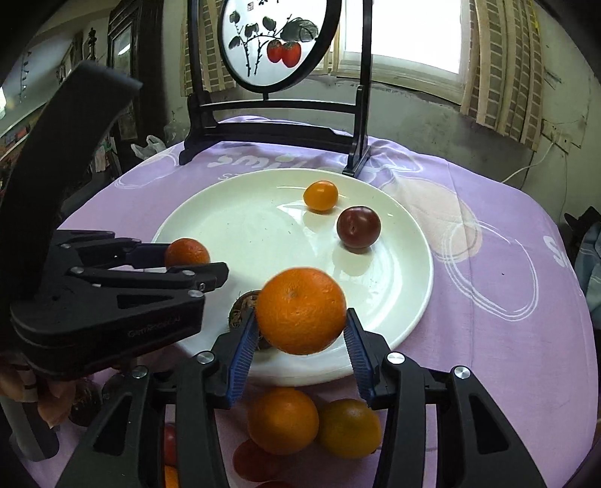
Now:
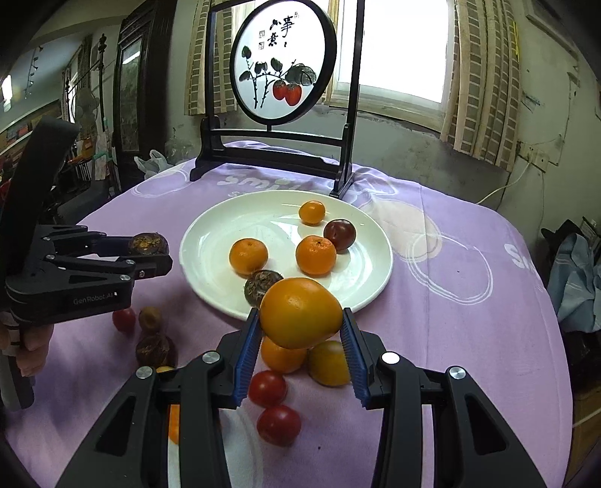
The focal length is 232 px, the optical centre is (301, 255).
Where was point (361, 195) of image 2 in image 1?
[380, 173]
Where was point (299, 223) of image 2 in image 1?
[305, 210]
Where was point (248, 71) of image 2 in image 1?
[238, 37]
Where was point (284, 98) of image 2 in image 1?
[280, 60]
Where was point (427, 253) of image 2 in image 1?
[467, 249]
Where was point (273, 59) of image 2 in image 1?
[265, 18]
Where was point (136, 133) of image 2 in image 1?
[133, 121]
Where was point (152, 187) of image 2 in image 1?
[137, 176]
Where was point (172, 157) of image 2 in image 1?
[172, 141]
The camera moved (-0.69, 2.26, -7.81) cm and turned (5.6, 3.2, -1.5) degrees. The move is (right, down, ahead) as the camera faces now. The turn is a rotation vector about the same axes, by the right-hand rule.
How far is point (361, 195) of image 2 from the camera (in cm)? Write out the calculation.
Match in image 1: (380, 173)
Lens distortion: too large to triangulate
Depth ≈ 43.3 cm
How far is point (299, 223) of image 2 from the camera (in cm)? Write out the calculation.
Match in image 1: (305, 210)
Lens distortion: small
With the camera's turn undone = (305, 210) rotated by (-5.6, -3.2, 1.5) degrees = (293, 233)
Disparity in y = 233 − 223 = 10 px
Pixels from centre = 233 − 255 = -22 px
Depth = (focal length × move down − pixels from centre × move ahead) ÷ disparity = (232 × 2.26 − (-22) × (-7.81)) ÷ 10 = (524.32 − 171.82) ÷ 10 = 352.5 ÷ 10 = 35.2 cm
